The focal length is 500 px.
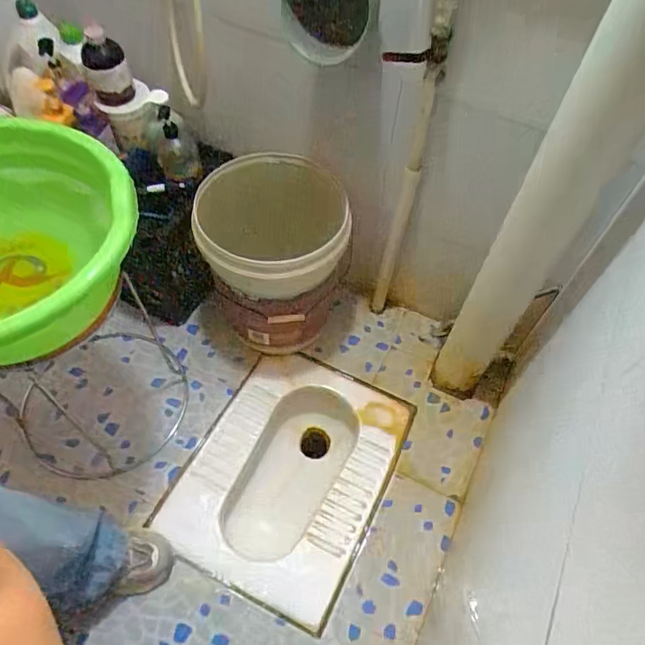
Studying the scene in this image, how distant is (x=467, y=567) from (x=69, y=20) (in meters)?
1.388

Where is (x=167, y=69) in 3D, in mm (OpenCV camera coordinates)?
(-322, -528, 1069)

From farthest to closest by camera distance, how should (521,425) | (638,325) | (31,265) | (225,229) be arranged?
(225,229) → (521,425) → (638,325) → (31,265)

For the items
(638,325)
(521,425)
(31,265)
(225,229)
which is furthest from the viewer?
(225,229)

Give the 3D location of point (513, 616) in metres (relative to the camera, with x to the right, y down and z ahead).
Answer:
(0.353, 0.542, 0.886)

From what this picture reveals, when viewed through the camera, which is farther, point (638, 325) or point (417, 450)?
point (417, 450)

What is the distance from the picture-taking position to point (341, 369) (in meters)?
1.253

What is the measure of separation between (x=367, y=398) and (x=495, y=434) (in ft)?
1.013

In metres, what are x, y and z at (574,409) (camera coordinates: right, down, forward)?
(0.510, 0.177, 0.981)

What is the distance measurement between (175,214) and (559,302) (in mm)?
877

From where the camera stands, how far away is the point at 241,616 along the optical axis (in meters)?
0.923

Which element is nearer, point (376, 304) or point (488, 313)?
point (488, 313)

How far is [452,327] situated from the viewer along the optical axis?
1171mm

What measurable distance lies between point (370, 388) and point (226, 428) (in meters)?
0.358

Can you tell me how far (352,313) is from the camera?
1.305 meters

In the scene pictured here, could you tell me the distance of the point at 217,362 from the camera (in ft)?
4.072

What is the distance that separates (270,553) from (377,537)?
221 mm

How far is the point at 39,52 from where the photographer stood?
1.064m

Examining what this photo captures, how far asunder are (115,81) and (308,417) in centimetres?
86.5

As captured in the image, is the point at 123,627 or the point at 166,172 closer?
the point at 123,627

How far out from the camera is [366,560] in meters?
0.987

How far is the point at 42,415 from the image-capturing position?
1114 millimetres

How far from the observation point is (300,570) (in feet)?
3.186
